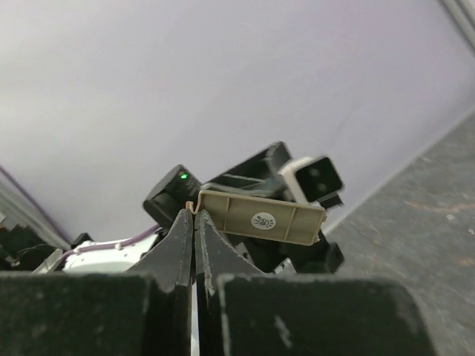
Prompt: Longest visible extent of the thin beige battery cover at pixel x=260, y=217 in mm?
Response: 56

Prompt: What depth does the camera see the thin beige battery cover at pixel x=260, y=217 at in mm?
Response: 140

